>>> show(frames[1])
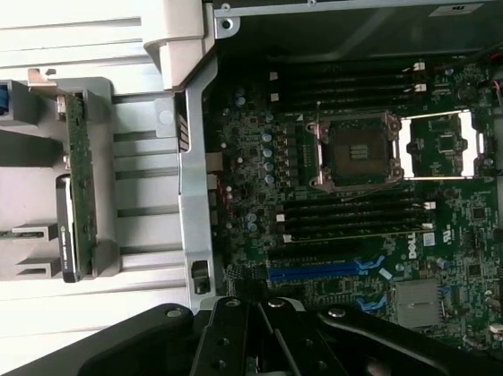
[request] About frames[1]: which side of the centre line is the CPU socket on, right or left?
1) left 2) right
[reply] 2
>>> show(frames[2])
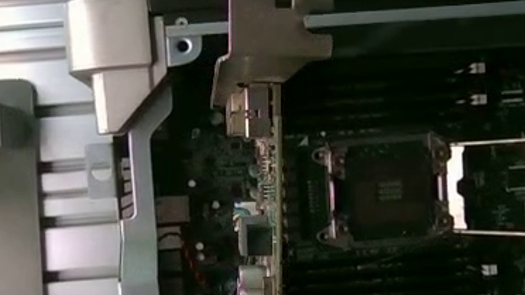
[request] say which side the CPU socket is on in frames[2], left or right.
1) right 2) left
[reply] 1
